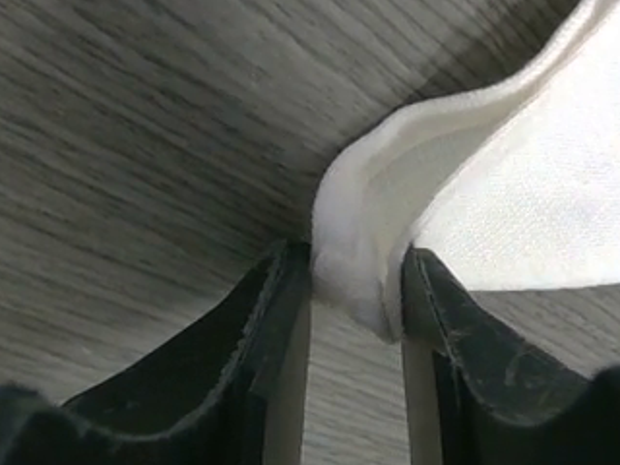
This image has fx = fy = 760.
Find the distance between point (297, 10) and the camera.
13.0 cm
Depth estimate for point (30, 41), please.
11.5 cm
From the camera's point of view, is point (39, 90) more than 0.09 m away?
Yes
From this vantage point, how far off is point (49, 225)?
13.0 cm
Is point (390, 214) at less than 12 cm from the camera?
No
